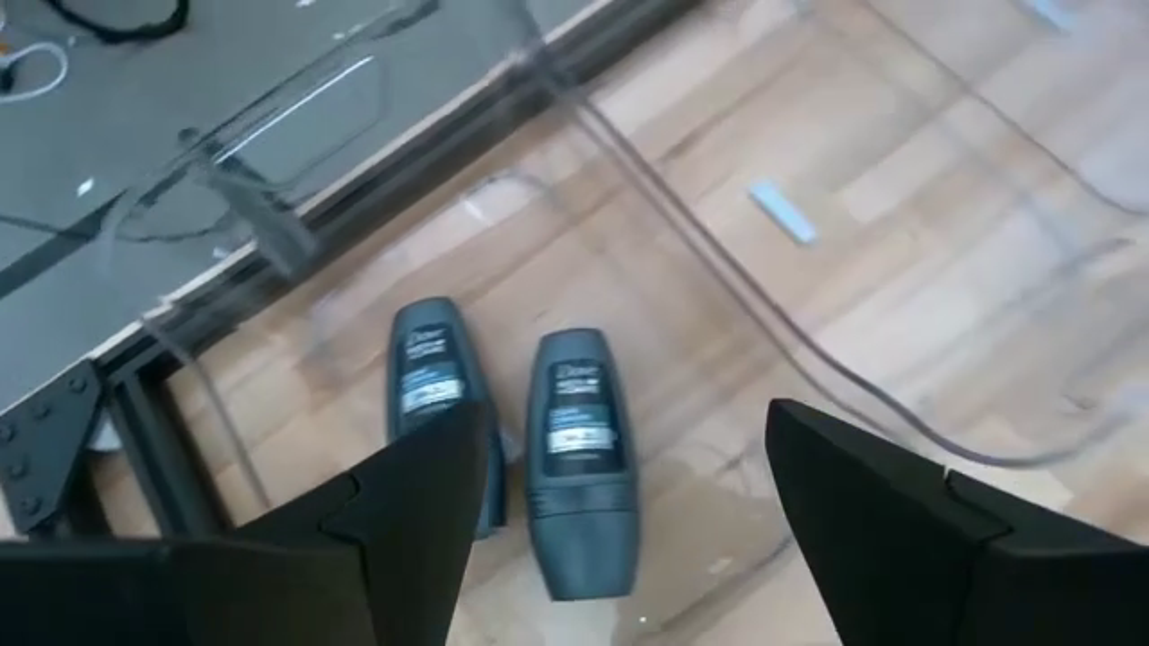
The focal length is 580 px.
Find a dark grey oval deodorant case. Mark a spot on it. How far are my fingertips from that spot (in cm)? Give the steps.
Where the fingertips would meet: pixel (632, 429), depth: about 11.0 cm
Dark grey oval deodorant case: pixel (580, 442), depth: about 22.5 cm
Forward = object depth - fingertip depth = 22.5 - 11.0 = 11.5 cm
Right of the fingertips: about -0.9 cm
Down from the fingertips: about 2.5 cm
Distance = sqrt(forward^2 + right^2 + down^2) = sqrt(11.5^2 + (-0.9)^2 + 2.5^2) = 11.8 cm
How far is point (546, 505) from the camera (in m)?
0.217
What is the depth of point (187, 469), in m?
0.274
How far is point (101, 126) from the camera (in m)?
1.469
